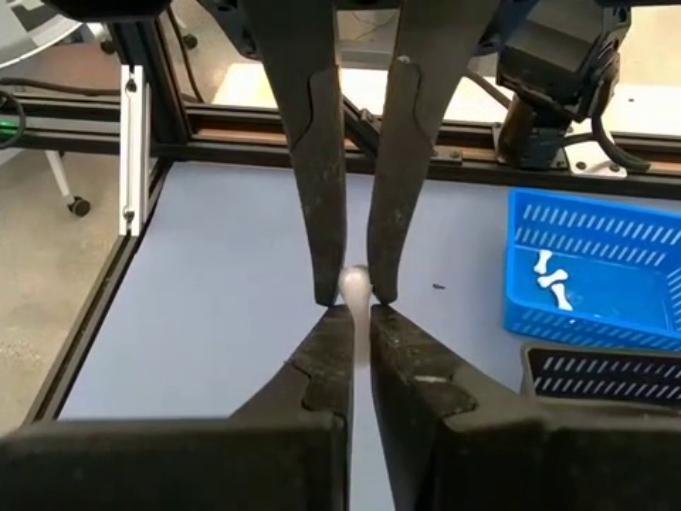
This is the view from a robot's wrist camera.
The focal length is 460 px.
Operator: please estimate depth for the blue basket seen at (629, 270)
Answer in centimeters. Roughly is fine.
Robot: 40
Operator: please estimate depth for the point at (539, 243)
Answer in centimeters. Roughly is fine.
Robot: 41
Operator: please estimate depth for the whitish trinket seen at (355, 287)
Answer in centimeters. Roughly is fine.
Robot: 11
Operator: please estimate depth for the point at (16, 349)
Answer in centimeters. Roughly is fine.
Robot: 124
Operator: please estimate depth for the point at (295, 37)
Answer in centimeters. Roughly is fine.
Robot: 9
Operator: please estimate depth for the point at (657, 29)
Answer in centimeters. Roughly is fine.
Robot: 239
